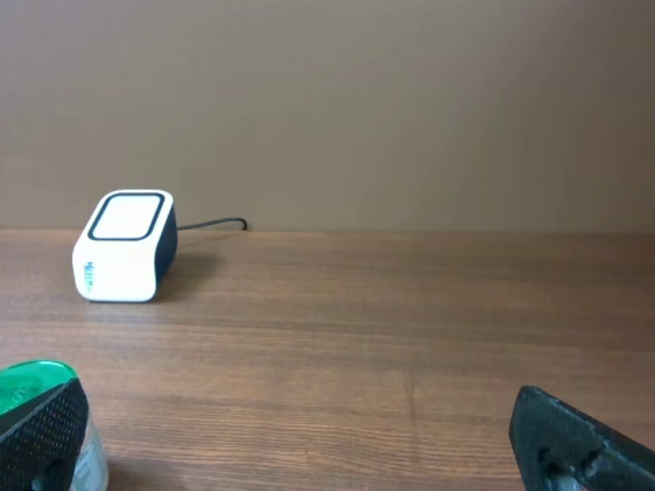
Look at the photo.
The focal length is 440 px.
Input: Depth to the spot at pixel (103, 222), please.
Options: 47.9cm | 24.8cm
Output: 47.9cm
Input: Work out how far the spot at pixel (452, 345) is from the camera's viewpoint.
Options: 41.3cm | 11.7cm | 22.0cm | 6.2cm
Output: 41.3cm
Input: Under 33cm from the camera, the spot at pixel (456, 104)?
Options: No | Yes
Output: No
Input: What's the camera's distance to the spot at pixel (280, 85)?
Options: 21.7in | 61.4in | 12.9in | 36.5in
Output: 21.7in
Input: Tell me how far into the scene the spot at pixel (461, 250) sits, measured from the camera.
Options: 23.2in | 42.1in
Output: 23.2in
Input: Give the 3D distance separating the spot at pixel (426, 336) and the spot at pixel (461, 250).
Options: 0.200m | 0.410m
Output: 0.200m
